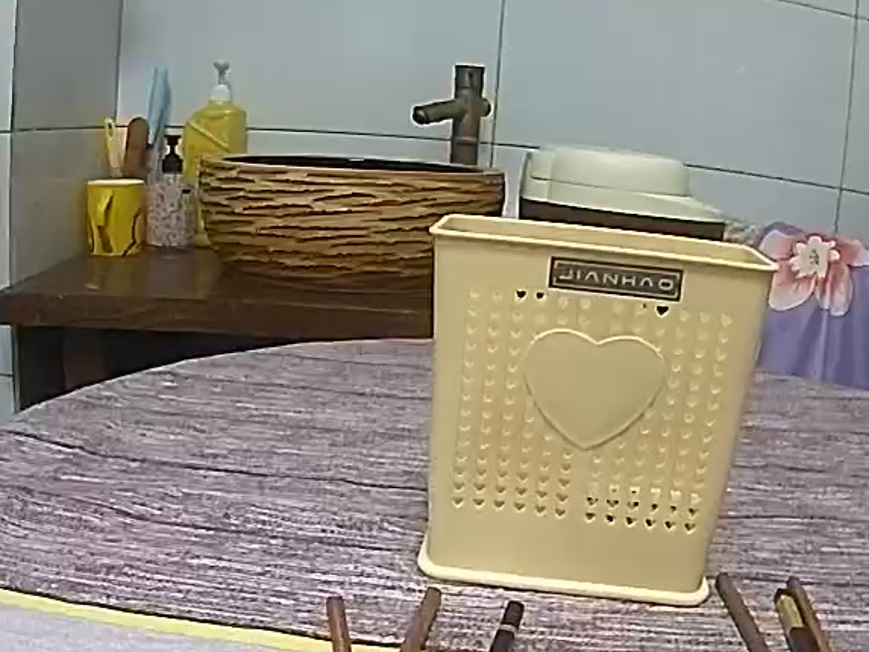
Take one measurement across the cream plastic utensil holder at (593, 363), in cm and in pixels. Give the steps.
True span ≈ 13.0 cm
Opposite edges: (433, 395), (739, 426)
Apparent span = √((739 - 433)² + (426 - 395)²) = 308 px
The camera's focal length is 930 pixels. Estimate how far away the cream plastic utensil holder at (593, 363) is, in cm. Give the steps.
Distance = focal length · true span / apparent span = 930 · 13.0 / 308 = 39.3 cm
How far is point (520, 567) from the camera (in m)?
0.411
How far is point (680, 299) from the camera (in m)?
0.359
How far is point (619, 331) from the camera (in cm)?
36.7
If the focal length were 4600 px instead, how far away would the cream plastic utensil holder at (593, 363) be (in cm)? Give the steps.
Distance = focal length · true span / apparent span = 4600 · 13.0 / 308 = 194.2 cm
